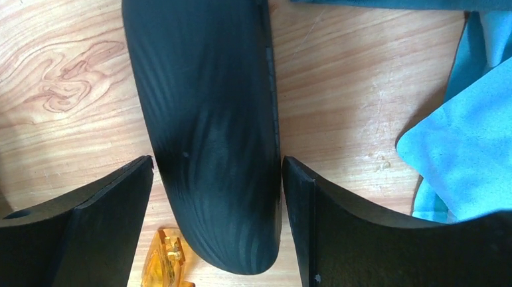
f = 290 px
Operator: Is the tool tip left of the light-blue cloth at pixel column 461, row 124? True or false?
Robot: True.
